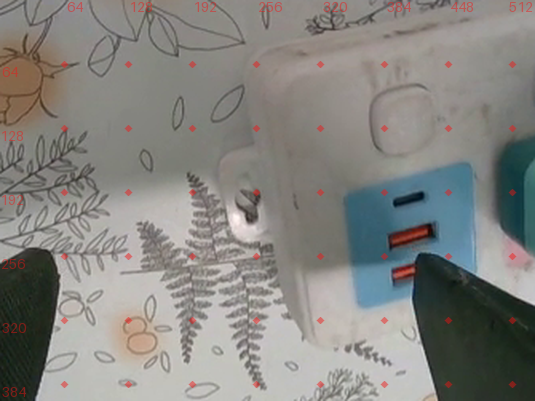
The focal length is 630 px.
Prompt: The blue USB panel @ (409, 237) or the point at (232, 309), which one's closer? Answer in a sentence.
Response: Of the two, the point at (232, 309) and the blue USB panel @ (409, 237), the one nearest the camera is the blue USB panel @ (409, 237).

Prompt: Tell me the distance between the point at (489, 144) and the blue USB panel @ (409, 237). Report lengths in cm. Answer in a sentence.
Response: The distance of the point at (489, 144) from the blue USB panel @ (409, 237) is about 3.0 centimeters.

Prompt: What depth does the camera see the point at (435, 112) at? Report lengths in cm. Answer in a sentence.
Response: The distance between the lens and the point at (435, 112) is 14.8 centimeters.

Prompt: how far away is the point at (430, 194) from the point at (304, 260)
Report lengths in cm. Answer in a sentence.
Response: In the real scene, the point at (304, 260) and the point at (430, 194) are separated by 3.5 centimeters, point to point.

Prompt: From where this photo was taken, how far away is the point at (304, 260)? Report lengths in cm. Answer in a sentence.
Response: From the lens, the point at (304, 260) is about 15.5 centimeters away.

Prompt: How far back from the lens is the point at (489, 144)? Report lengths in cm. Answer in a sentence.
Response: The z-distance from the camera to the point at (489, 144) is 15.6 centimeters.

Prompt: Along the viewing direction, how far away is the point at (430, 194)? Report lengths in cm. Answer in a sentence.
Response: The camera is separated from the point at (430, 194) by 15.7 centimeters.

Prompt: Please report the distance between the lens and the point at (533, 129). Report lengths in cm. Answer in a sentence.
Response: Seen from the camera, the point at (533, 129) lies at a depth of 15.7 centimeters.

